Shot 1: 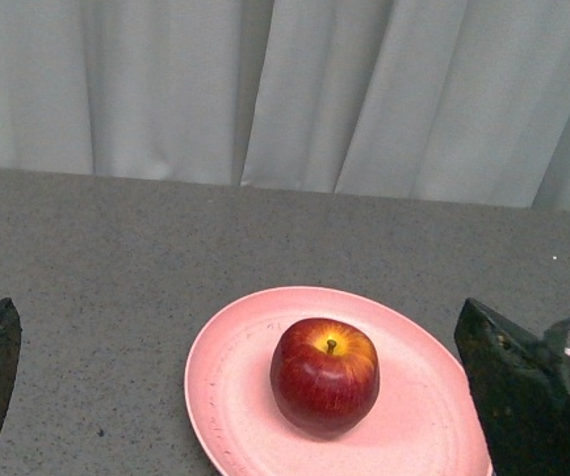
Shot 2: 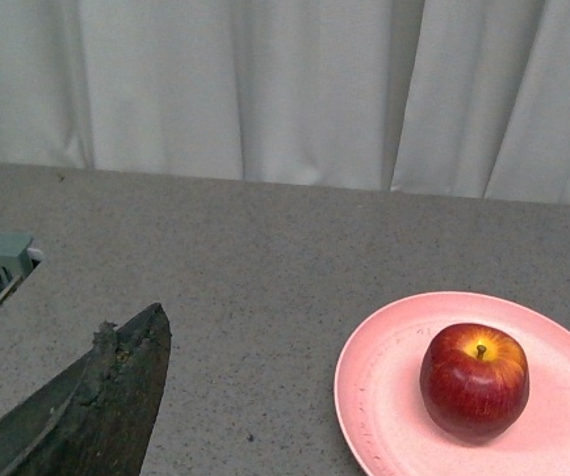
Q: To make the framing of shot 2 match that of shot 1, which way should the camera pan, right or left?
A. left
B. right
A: B
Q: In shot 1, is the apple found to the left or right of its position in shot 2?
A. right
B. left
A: B
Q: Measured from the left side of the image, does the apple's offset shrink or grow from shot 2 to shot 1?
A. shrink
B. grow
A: A
